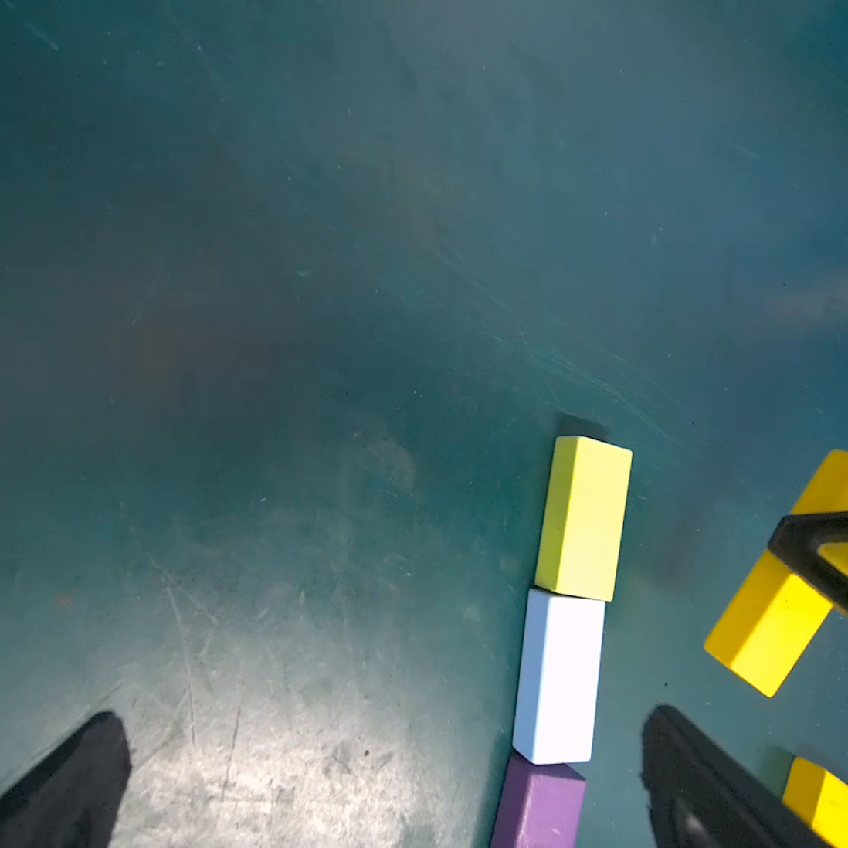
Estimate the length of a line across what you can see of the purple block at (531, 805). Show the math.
True size ≈ 3.2 cm
Edges: (500, 799), (580, 816)
Apparent size = √((580 − 500)² + (816 − 799)²) = 82 px
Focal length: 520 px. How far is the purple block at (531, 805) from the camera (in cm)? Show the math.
Depth = focal length × true size ÷ apparent size = 520 × 3.2 ÷ 82 = 20.3 cm
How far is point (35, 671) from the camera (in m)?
0.151
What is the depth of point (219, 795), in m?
0.168
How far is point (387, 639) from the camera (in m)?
0.191
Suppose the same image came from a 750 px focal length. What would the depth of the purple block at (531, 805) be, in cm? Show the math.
Depth = focal length × true size ÷ apparent size = 750 × 3.2 ÷ 82 = 29.3 cm
